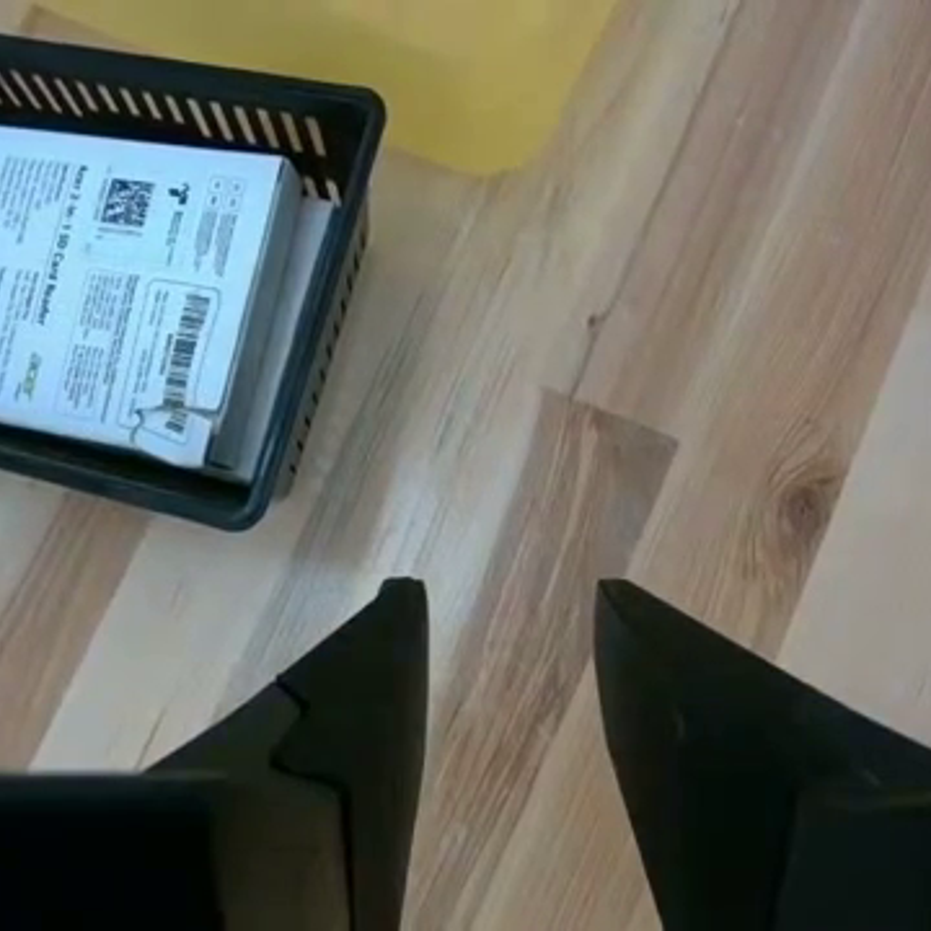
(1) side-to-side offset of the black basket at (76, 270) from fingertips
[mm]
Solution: 109 mm to the left.
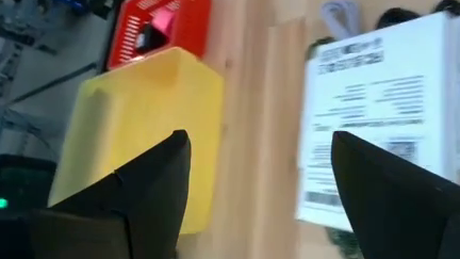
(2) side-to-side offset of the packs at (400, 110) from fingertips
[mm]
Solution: 76 mm to the right.
